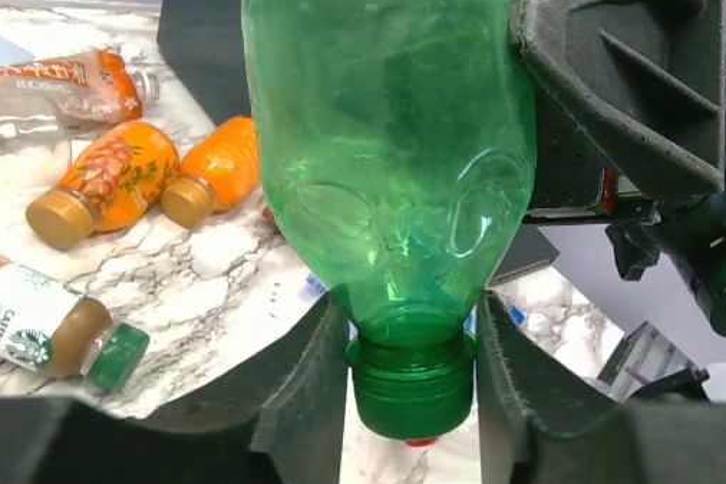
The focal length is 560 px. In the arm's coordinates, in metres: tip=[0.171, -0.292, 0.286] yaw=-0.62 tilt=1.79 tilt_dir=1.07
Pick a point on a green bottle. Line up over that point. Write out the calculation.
Green bottle: at (392, 92)
Going straight down, the gripper lands at: (414, 303)
Offset right in the image ≈ -0.030 m
Offset up in the image ≈ -0.006 m (measured in the arm's xy plane; from this camera angle, the point appears above the landing spot)
Image right, in the arm's axes = (cos(yaw), sin(yaw)) = (cos(-0.62), sin(-0.62)) = (0.814, -0.581)
Image up, in the arm's axes = (-sin(yaw), cos(yaw)) = (0.581, 0.814)
Move = offset right × image right + offset up × image up = -0.030 × (0.814, -0.581) + (-0.006) × (0.581, 0.814) = (-0.028, 0.013) m
Target = tip + move = (0.171, -0.292) + (-0.028, 0.013) = (0.143, -0.279) m
Length of the move = √((-0.028)² + 0.013²) = 0.031 m
Lined up already (within 0.02 m)? 0.031 ≥ 0.02, so no
